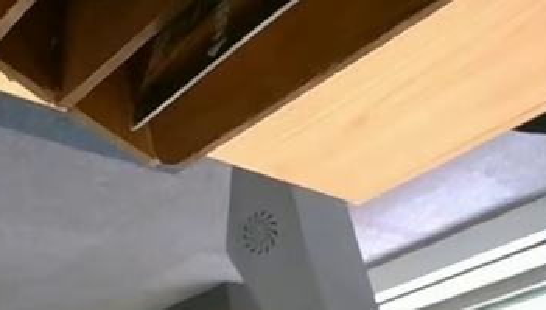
Could you estimate how far the point at <81, 276> is from the camera? Reply in plain English. Answer: The point at <81, 276> appears at a camera distance of 9.9 feet.
How far are the point at <81, 276> and the point at <243, 193> from each other? Reply in plain English. Answer: The real-world distance between the point at <81, 276> and the point at <243, 193> is approximately 5.9 feet.
Roughly how far is the point at <137, 260> from the point at <89, 155> in the actual scene? Reply in plain English. Answer: Between the point at <137, 260> and the point at <89, 155>, the distance is 3.4 feet.
Let me know the depth of the point at <237, 239>. Reply in plain English. Answer: From the lens, the point at <237, 239> is about 4.8 feet away.
Report the depth value at the point at <89, 155>. Reply in plain English. Answer: From the lens, the point at <89, 155> is about 6.8 feet away.
Tell me the distance between the camera and the point at <137, 260>. Reply in plain English. Answer: From the look of it, the point at <137, 260> is 9.8 feet from the camera.
Distance of the point at <185, 301> from the lens? Reply in plain English. Answer: The distance between the lens and the point at <185, 301> is 12.3 feet.
